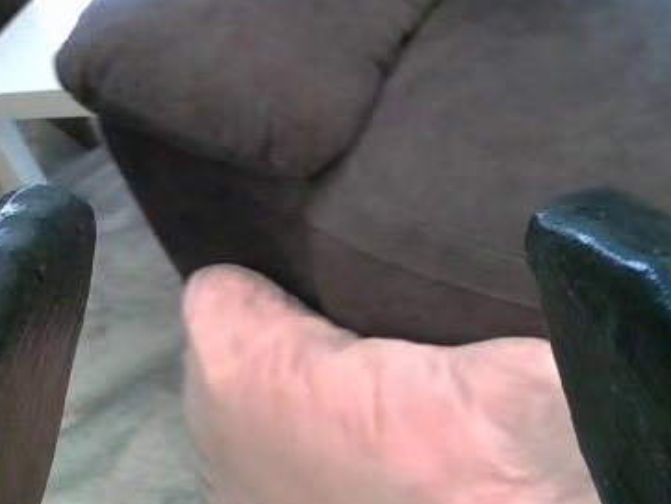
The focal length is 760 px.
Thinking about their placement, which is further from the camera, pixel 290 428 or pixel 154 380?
pixel 154 380

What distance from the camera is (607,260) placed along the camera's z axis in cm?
8.2

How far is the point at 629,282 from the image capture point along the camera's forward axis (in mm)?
77

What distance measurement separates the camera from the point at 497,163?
0.581 m

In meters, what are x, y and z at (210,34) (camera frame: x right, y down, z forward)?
(-0.097, -0.169, 0.561)

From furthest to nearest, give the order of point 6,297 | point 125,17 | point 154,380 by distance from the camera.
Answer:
1. point 154,380
2. point 125,17
3. point 6,297

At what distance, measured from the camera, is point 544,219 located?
3.87 inches

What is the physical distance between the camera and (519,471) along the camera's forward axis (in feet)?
1.920

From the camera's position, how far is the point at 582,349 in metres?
0.089

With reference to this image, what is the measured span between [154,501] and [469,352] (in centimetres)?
48.6

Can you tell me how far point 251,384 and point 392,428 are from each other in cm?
13.1

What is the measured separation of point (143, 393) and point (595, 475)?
97.2cm

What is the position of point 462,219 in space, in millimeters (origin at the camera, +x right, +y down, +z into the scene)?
(95, -26, 581)

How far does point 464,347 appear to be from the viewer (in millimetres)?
616

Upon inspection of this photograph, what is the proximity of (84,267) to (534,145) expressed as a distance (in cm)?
52.3

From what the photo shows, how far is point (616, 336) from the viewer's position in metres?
0.080

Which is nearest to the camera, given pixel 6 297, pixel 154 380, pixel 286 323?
pixel 6 297

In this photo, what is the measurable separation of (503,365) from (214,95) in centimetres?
29.8

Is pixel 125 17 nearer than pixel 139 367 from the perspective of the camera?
Yes

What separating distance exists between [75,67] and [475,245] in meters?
0.353

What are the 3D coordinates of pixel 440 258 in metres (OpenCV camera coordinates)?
(0.080, 0.004, 0.593)

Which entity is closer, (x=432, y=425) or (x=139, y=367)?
(x=432, y=425)

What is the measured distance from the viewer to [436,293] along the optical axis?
1.996 feet
